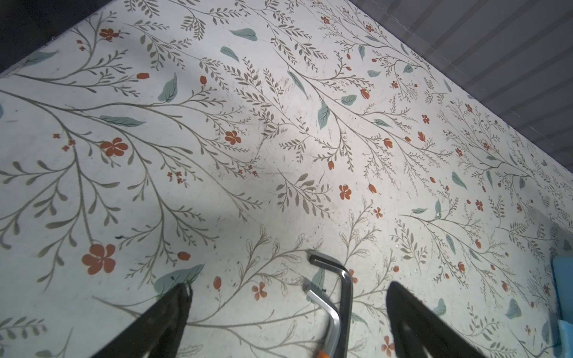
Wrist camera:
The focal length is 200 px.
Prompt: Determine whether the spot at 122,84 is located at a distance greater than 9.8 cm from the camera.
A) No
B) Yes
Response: B

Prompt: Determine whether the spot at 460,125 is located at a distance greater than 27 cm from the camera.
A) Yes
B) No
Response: A

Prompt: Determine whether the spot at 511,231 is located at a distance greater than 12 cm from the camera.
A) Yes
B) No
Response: A

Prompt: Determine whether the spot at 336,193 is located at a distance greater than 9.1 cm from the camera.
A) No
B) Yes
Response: B

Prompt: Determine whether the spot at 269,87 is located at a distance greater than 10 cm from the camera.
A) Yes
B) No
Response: A

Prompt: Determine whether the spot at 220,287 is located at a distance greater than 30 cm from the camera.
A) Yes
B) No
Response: B

